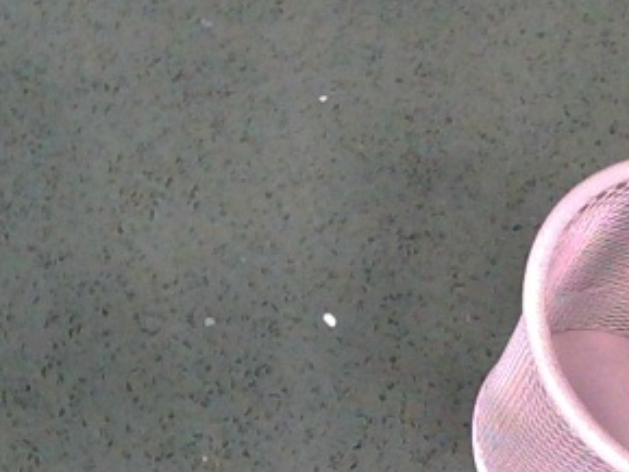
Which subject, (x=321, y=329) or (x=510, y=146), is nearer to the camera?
(x=321, y=329)

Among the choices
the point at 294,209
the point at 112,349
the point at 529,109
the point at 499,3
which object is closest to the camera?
the point at 112,349

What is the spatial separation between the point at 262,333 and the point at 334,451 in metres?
0.046

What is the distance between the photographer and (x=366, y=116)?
0.337m

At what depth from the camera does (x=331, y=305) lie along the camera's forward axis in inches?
11.45

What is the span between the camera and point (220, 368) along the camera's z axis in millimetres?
278

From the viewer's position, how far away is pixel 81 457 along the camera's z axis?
0.261 metres

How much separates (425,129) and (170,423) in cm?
14.6

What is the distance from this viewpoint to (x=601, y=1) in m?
0.377

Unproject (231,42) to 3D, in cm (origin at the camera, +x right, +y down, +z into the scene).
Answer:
(-3.1, -7.3, 35.5)

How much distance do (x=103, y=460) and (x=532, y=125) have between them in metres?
0.198

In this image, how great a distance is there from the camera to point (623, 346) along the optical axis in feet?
0.816

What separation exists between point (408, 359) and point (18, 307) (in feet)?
0.410

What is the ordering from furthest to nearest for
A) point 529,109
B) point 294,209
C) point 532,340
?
point 529,109
point 294,209
point 532,340

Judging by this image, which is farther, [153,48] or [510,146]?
[153,48]

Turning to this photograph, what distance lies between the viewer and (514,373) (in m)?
0.203

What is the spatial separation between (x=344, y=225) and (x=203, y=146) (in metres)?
0.060

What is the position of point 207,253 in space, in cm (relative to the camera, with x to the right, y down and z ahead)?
(-3.5, 0.7, 30.2)

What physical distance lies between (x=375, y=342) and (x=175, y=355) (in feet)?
0.209

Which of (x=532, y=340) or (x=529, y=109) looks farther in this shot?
(x=529, y=109)

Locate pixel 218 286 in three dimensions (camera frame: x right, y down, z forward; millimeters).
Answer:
(-31, 17, 295)

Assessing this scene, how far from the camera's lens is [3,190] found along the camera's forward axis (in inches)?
12.36

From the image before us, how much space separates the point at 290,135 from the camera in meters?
0.330
